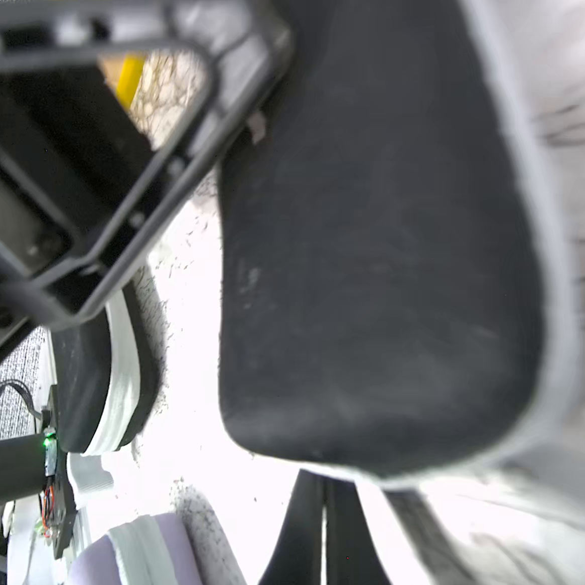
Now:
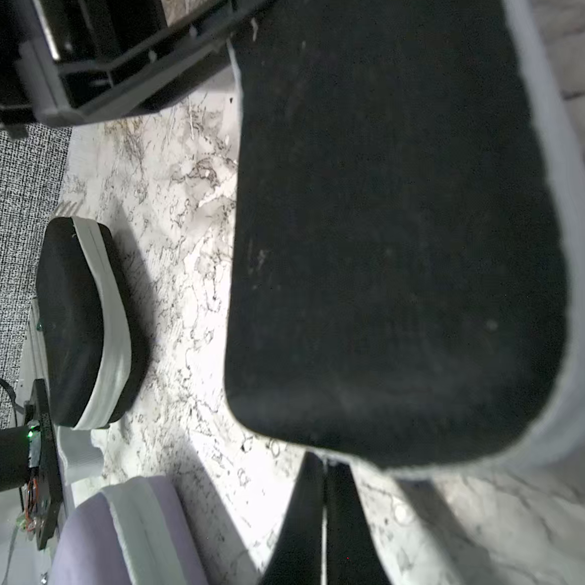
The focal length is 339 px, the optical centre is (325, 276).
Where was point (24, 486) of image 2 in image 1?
[41, 493]
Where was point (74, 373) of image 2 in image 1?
[83, 399]
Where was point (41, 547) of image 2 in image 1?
[57, 557]
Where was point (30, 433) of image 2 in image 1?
[46, 441]
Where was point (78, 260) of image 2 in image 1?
hidden
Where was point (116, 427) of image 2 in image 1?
[127, 447]
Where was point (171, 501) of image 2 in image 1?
[178, 536]
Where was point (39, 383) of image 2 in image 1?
[55, 390]
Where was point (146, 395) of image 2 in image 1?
[155, 420]
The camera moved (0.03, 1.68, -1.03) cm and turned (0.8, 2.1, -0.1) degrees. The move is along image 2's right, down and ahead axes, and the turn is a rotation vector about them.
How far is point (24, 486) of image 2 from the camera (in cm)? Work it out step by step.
In image 1: (41, 493)
Lens distortion: small, but non-square pixels can throw off triangulation
Depth ≈ 40.1 cm
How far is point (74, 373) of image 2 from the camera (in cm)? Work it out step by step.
In image 1: (83, 399)
Lens distortion: small, but non-square pixels can throw off triangulation
Depth ≈ 21.0 cm
